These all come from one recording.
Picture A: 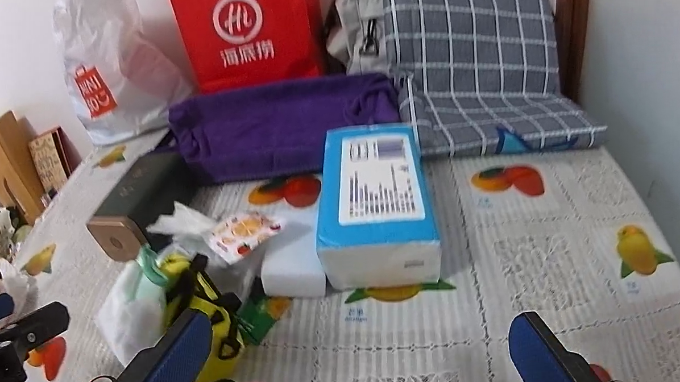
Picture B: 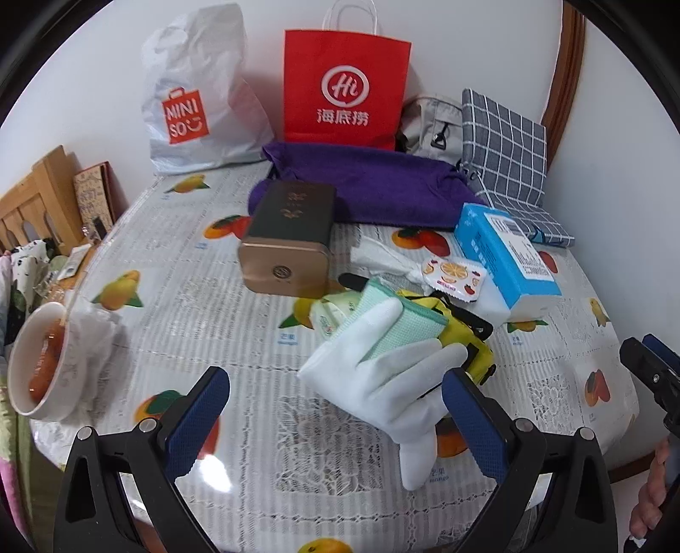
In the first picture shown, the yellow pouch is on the left.
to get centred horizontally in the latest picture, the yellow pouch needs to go left.
